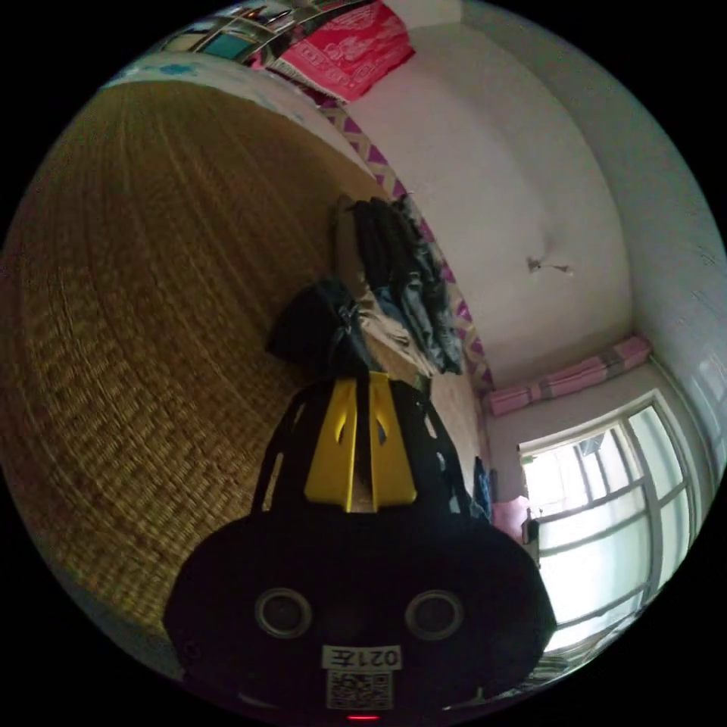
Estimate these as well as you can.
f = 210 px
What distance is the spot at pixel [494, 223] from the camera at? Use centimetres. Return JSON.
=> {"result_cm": 141.4}
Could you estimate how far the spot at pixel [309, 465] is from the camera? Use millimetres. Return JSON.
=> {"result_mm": 69}
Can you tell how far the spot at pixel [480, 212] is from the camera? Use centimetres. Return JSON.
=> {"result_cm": 140.2}
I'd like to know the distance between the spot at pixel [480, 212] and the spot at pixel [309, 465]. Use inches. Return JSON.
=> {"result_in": 85.5}
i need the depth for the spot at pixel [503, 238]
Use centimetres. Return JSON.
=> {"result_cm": 146.7}
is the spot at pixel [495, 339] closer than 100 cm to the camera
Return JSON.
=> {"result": false}
